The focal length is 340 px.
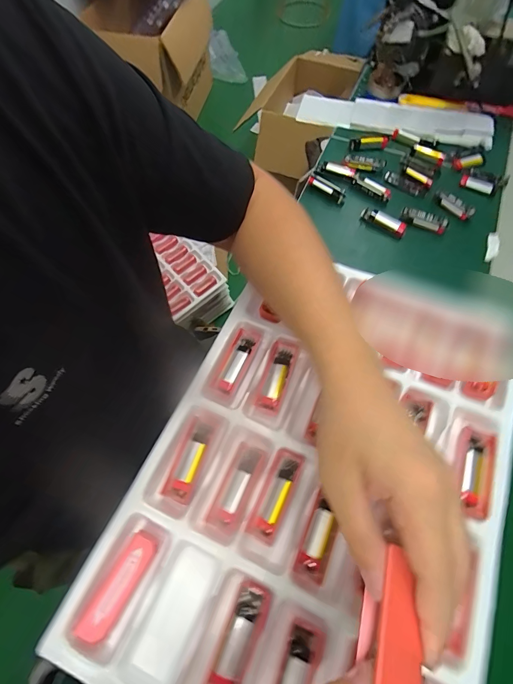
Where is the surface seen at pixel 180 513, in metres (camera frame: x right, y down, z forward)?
(-0.070, 0.158, 0.312)

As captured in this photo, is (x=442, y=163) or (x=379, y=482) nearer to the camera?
(x=379, y=482)

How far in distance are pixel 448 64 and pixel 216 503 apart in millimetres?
801

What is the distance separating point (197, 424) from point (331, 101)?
2.222ft

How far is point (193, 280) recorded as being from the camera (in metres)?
1.118

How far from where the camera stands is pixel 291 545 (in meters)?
0.300

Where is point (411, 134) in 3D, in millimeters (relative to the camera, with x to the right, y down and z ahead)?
(275, -369, 599)

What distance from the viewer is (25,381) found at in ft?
0.732

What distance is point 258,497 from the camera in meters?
0.317

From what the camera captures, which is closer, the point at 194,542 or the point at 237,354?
the point at 194,542

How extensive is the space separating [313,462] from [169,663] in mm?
195

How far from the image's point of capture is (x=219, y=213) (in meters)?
0.316

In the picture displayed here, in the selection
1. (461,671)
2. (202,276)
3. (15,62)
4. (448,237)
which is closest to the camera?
(15,62)

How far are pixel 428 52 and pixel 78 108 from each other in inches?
27.66

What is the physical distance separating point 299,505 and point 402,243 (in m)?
0.400

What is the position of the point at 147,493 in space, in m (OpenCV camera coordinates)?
(-0.103, 0.142, 0.318)

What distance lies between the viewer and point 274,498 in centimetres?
31.7

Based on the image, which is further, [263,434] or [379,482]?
[263,434]

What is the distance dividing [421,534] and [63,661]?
0.951ft

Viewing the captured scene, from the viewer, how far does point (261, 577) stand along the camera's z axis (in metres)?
0.287

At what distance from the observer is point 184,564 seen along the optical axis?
305 millimetres

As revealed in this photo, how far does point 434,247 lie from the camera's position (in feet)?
1.656

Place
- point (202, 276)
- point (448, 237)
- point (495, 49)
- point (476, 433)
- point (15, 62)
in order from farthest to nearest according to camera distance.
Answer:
point (202, 276) → point (495, 49) → point (448, 237) → point (476, 433) → point (15, 62)
